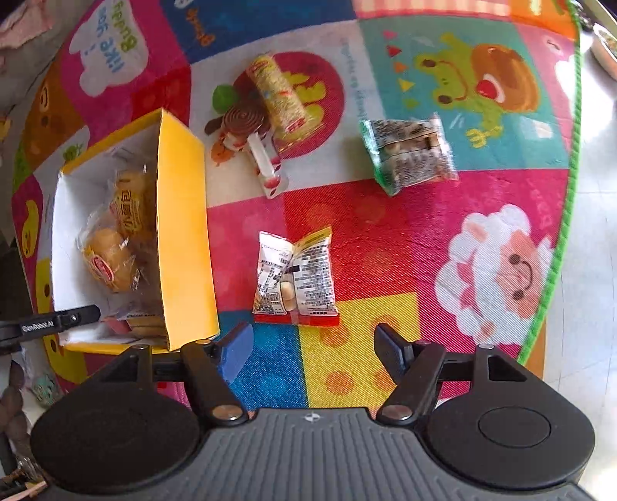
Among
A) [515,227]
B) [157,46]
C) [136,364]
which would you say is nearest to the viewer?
[136,364]

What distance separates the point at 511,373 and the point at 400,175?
0.172m

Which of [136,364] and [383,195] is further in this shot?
[383,195]

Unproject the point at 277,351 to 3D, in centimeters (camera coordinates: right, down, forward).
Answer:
(-3.2, 7.6, 23.5)

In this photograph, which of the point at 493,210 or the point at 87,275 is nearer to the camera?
the point at 493,210

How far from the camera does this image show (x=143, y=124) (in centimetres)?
19.3

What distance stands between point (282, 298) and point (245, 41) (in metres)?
0.277

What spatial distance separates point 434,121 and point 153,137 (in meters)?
0.241

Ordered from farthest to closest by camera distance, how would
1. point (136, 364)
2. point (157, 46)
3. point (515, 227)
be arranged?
point (157, 46) → point (515, 227) → point (136, 364)

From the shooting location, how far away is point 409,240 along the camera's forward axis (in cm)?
22.0

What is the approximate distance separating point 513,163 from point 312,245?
0.197 meters

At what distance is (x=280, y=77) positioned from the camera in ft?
0.738

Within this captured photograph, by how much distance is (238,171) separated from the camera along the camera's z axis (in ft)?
0.820

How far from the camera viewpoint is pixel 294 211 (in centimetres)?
23.8

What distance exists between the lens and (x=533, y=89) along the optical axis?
0.635ft

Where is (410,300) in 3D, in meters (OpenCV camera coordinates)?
(0.076, 0.031, 0.218)

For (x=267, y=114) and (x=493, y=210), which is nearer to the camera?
(x=493, y=210)

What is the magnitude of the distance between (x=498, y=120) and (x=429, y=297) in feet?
0.595

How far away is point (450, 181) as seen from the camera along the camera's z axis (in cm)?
21.6

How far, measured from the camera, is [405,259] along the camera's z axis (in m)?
0.221

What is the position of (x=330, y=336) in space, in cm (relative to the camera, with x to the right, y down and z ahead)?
(1.3, 6.1, 22.8)

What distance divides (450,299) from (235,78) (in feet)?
0.986

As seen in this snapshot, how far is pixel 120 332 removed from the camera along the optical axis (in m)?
0.225
